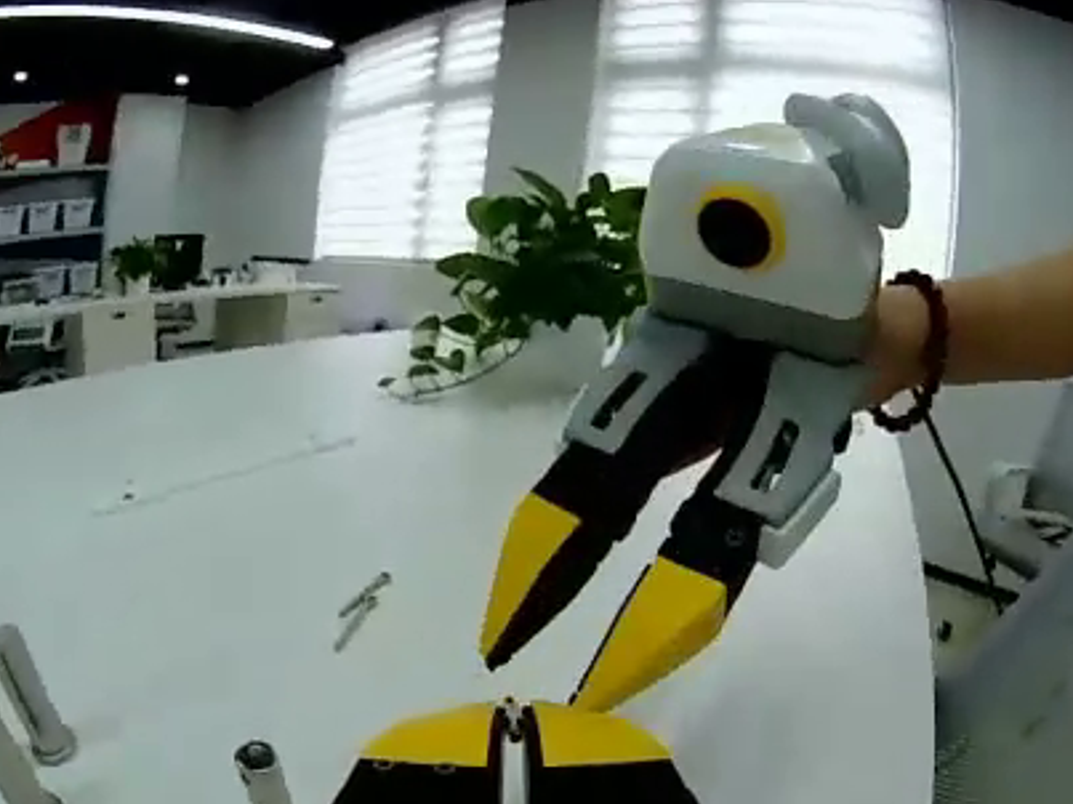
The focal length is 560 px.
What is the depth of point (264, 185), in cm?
445.5
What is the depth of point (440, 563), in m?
0.377
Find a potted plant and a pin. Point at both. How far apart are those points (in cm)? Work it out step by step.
Potted plant: at (557, 262), depth ≈ 79.2 cm
Pin: at (256, 760), depth ≈ 13.7 cm
Offset in the image plane ≈ 40.7 cm
Depth offset = 79.2 - 13.7 = 65.5 cm
Total distance = √(offset in the image plane² + depth offset²) = √(40.7² + 65.5²) = 77.1 cm
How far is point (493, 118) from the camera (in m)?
2.823
